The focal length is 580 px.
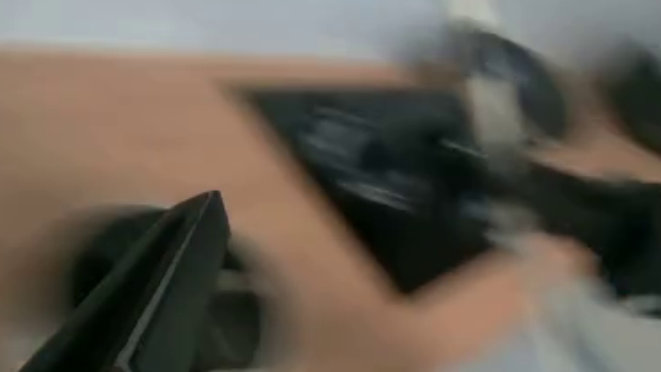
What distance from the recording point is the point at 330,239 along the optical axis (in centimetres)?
77.0

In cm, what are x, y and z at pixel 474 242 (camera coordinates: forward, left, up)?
(94.9, -24.1, -9.5)

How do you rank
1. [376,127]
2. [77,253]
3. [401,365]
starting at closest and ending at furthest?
[77,253] < [401,365] < [376,127]

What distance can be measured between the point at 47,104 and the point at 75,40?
0.451 feet

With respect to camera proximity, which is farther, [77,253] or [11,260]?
[11,260]

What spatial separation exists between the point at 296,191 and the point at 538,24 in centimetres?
96.9

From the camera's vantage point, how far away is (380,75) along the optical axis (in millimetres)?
1126

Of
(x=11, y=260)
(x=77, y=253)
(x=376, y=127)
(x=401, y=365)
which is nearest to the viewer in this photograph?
(x=77, y=253)

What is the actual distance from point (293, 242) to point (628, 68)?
4.457ft

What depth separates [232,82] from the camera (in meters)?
0.89

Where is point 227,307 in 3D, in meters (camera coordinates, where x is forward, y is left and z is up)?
(0.349, 0.060, -0.072)

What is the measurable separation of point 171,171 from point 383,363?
33.4 centimetres

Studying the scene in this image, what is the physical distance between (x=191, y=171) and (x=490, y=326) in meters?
0.47

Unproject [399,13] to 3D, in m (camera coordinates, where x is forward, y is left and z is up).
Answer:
(1.106, -0.132, 0.321)

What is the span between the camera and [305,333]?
63.5 cm

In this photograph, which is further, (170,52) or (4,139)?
(170,52)

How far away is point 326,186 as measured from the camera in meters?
0.84

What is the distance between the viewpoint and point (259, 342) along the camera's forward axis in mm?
344

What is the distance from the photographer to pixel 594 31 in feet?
5.23

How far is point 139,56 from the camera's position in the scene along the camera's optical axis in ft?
2.70

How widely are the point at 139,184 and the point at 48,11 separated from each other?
0.24 meters

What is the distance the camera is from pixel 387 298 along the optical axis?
755 mm

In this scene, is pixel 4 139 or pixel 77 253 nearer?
pixel 77 253
